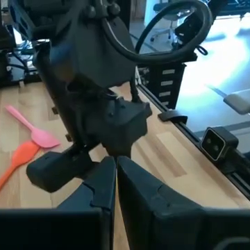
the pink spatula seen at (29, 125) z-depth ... 46.0 centimeters
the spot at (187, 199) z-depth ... 6.7 centimeters
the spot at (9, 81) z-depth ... 59.7 centimeters
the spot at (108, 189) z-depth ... 7.0 centimeters
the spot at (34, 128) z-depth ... 44.9 centimeters
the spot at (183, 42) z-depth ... 77.9 centimeters
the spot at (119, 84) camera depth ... 20.1 centimeters
